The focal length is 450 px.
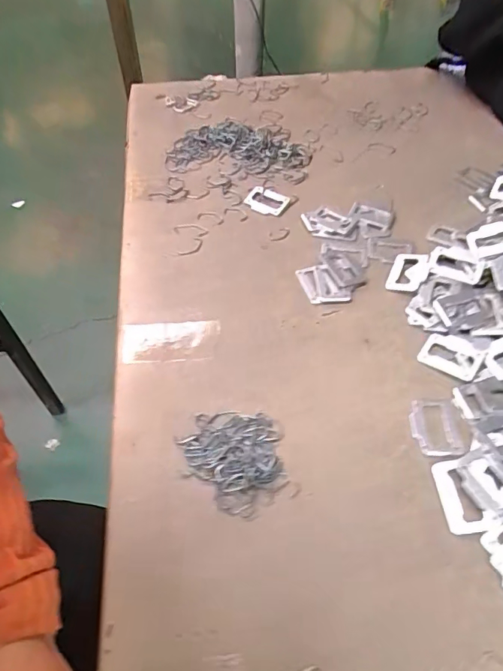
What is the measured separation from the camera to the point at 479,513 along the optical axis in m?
0.331

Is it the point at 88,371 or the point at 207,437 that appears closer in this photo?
the point at 207,437

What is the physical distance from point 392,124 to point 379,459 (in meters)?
0.564

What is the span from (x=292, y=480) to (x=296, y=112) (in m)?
0.549

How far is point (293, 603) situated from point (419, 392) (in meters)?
0.201

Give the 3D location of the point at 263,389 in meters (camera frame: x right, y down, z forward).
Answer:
(0.011, 0.048, 0.400)

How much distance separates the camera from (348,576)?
0.313m

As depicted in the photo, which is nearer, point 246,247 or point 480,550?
point 480,550

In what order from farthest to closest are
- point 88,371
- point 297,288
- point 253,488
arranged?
point 88,371, point 297,288, point 253,488

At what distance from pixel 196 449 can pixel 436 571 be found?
192mm

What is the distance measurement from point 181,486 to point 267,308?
0.628 ft

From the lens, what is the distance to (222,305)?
46.4cm

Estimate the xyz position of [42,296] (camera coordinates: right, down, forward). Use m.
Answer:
(-0.896, -0.169, 1.947)

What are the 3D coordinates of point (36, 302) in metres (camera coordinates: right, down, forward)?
(-0.905, -0.141, 1.913)

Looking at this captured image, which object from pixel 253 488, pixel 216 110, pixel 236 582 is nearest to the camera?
pixel 236 582

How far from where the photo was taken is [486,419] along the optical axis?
0.371 metres

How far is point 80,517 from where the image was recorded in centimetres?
45.0

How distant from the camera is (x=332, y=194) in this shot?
0.599 meters

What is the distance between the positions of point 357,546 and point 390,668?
0.071 meters

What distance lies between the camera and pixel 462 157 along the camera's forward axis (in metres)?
0.699

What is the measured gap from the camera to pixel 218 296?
1.554ft

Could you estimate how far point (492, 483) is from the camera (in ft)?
1.119

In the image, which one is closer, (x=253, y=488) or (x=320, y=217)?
(x=253, y=488)
